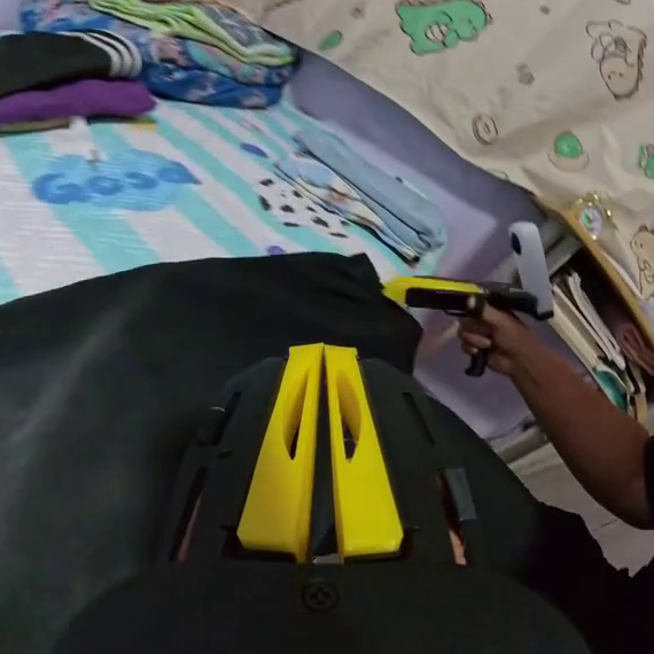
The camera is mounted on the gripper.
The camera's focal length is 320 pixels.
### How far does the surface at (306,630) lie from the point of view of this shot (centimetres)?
3.8 centimetres, roughly.

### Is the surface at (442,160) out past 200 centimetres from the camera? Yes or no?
no

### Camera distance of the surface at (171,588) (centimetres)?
About 4.3 centimetres from the camera.

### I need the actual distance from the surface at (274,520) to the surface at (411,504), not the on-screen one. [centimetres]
About 3.1 centimetres apart.

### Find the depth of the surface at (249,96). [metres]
I'd estimate 0.861 metres.

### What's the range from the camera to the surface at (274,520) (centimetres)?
Around 6.3 centimetres.

